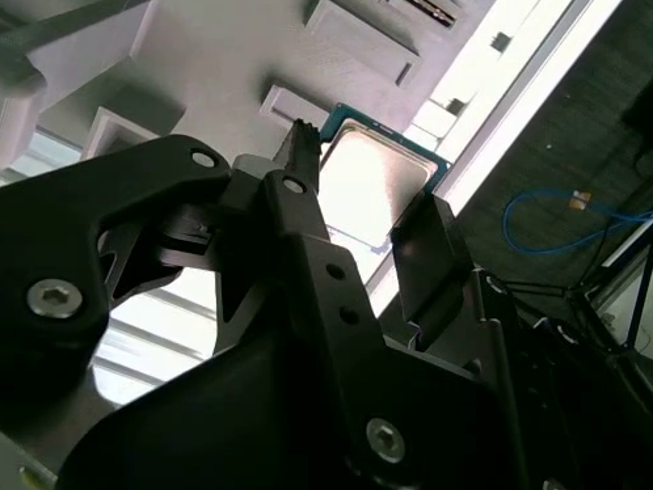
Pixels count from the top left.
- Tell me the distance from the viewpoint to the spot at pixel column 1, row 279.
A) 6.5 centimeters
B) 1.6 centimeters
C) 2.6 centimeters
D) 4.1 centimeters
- A
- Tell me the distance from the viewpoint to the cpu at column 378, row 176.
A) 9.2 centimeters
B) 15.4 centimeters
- B
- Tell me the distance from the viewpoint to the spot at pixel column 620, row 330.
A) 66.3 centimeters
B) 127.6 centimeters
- B
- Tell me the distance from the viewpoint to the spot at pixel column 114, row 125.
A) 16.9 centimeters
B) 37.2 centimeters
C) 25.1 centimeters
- C
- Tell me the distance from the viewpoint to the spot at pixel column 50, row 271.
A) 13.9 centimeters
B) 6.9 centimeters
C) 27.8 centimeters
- B
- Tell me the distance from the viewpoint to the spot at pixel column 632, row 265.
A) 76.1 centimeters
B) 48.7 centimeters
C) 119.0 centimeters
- C
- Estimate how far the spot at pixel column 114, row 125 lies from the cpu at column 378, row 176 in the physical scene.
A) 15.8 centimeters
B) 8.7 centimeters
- A
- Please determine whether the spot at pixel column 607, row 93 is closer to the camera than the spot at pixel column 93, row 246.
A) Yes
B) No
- B
